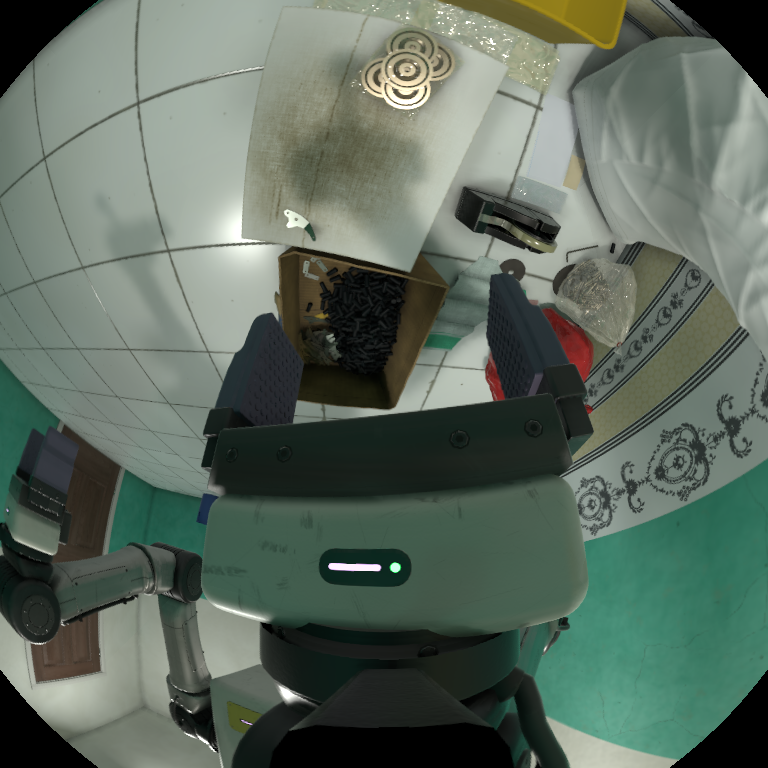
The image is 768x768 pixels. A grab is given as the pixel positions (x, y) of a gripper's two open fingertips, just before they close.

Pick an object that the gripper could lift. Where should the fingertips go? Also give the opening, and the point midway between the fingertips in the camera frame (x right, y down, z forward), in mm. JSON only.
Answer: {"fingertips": [[372, 47], [442, 91]], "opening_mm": 79, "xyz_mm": [22, -285, 146]}

